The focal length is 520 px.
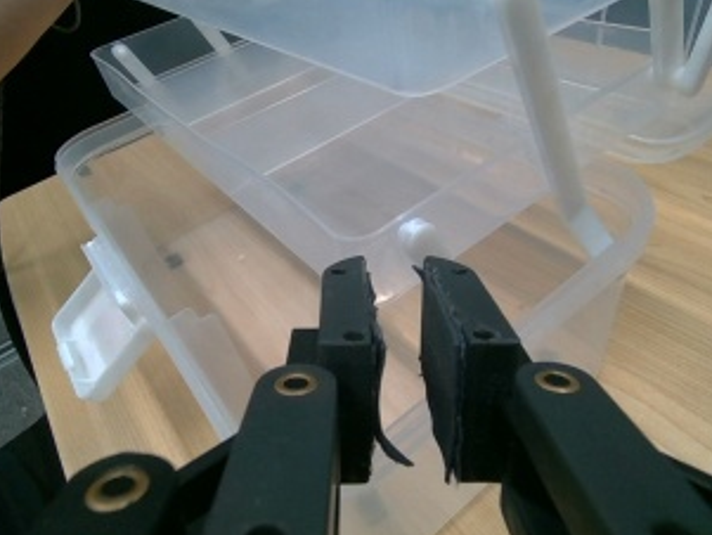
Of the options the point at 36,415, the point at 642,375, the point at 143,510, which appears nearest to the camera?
the point at 143,510

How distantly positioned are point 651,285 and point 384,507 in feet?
0.70

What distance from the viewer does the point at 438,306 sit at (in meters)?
0.09

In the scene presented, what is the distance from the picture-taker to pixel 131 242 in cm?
27.0

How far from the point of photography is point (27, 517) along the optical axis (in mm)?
303

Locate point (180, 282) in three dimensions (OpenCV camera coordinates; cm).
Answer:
(-12.9, 1.1, 37.8)

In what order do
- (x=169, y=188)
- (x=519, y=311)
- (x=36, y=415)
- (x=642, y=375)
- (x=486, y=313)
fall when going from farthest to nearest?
(x=36, y=415) → (x=169, y=188) → (x=519, y=311) → (x=642, y=375) → (x=486, y=313)

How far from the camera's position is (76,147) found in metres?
0.33

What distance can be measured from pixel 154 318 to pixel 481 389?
0.17m

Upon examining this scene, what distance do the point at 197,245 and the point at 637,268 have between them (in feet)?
1.03

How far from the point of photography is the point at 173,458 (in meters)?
0.27

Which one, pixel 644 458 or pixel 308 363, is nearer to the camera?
pixel 644 458

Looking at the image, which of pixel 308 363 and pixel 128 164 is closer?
pixel 308 363

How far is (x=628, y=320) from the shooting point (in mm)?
284

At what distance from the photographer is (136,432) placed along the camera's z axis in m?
0.29

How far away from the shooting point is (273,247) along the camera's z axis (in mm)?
389

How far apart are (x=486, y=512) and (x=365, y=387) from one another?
7.15 inches

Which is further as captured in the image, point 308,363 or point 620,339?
point 620,339

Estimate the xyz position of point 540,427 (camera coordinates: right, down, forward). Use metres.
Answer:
(0.022, 0.019, 0.061)

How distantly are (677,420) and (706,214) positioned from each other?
6.37 inches

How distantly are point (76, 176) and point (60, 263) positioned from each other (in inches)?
5.55

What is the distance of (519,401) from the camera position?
0.07 metres

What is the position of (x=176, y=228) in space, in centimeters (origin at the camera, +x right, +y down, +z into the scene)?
(-14.7, -3.2, 41.9)
